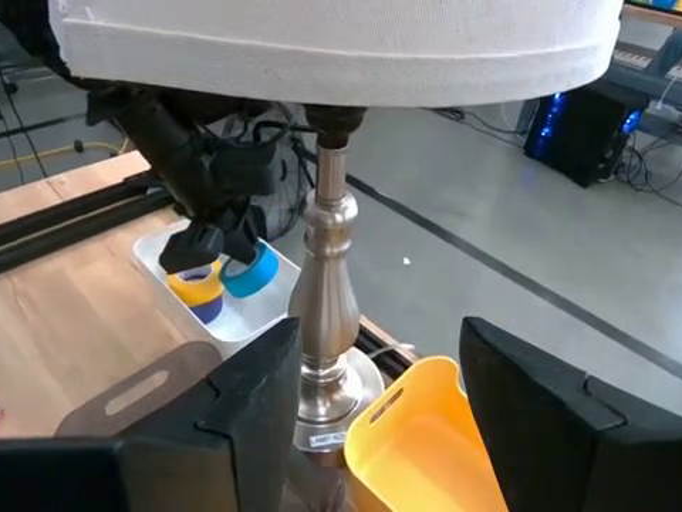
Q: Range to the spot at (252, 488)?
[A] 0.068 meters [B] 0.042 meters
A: [A] 0.068 meters
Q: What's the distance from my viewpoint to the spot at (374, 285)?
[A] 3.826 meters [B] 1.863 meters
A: [B] 1.863 meters
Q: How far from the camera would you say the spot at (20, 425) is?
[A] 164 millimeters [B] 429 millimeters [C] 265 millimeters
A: [B] 429 millimeters
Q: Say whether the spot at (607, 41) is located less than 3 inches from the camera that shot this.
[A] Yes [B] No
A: [B] No
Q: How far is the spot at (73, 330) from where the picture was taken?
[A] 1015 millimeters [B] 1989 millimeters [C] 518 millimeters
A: [C] 518 millimeters
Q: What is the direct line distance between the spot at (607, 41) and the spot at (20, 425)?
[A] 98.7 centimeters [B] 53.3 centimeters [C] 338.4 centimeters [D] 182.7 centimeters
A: [B] 53.3 centimeters
